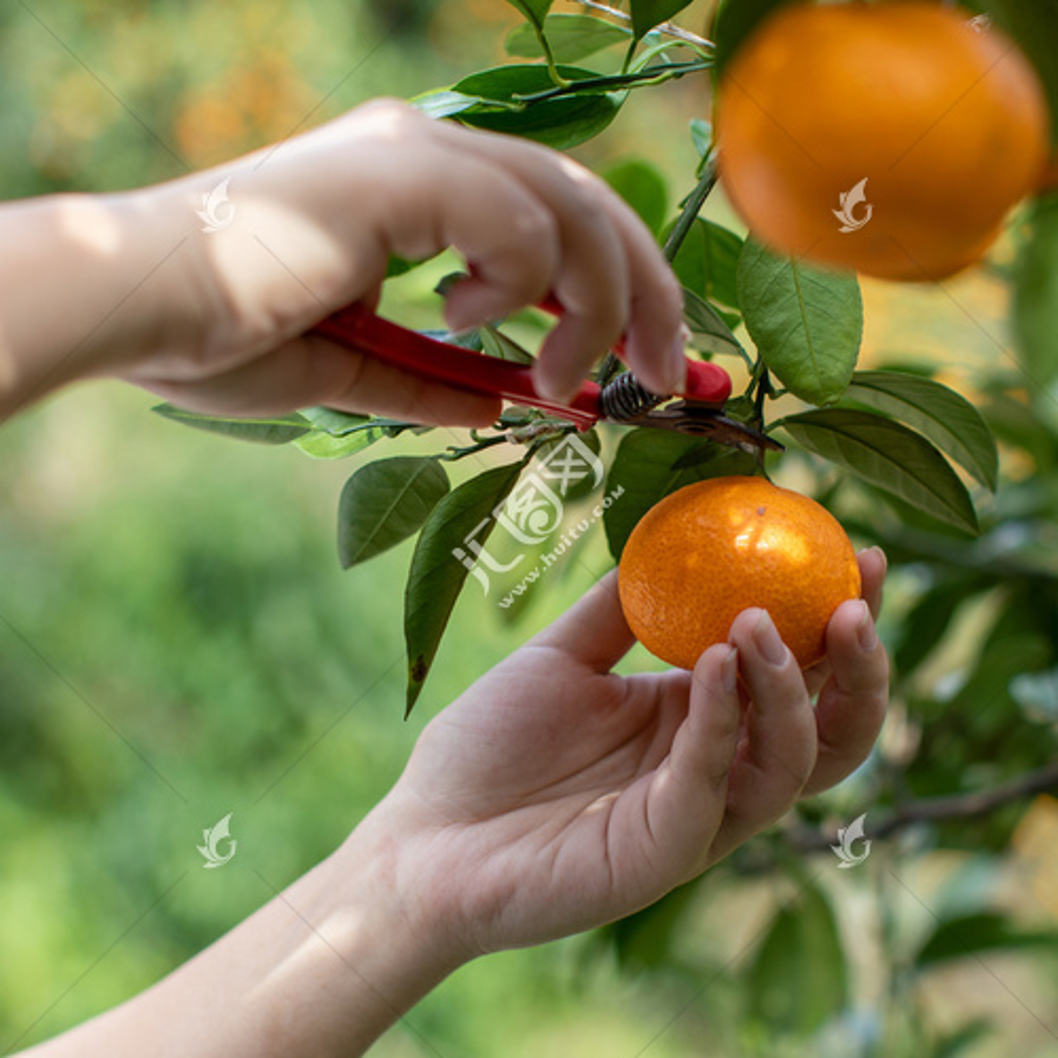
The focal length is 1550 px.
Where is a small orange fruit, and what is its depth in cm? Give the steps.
Location: (881, 136)
Endpoints: (716, 123), (1046, 144)
Span in pixels = sqrt((1046 - 716)^2 + (144 - 123)^2) = 331 px
True span: about 7.2 cm
Distance = focal length * true span / span in pixels = 1550 * 7.2 / 331 = 33.7 cm
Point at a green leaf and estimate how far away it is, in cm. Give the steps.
Location: (447, 566)
Endpoints: (407, 714), (489, 468)
Span in pixels = sqrt((489 - 407)^2 + (714 - 468)^2) = 259 px
True span: about 7.9 cm
Distance = focal length * true span / span in pixels = 1550 * 7.9 / 259 = 47.3 cm
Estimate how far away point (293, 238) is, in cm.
35.2
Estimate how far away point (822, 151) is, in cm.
33.4
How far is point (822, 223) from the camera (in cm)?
35.4
